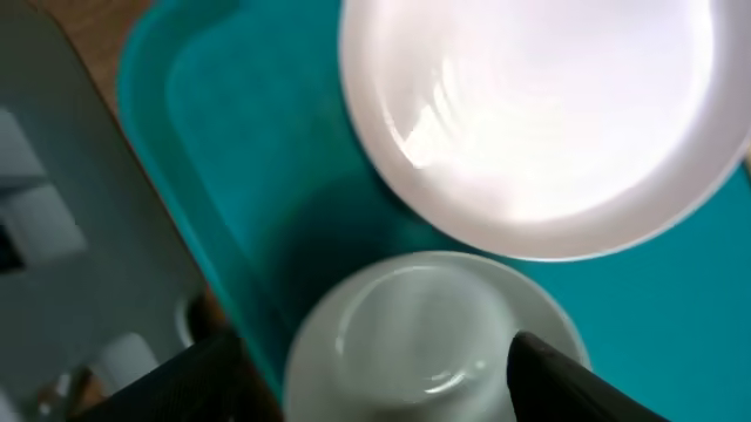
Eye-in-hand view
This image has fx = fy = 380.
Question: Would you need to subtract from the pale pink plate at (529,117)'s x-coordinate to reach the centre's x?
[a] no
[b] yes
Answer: b

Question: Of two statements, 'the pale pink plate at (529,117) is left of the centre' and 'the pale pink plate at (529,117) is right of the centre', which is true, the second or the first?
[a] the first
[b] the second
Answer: b

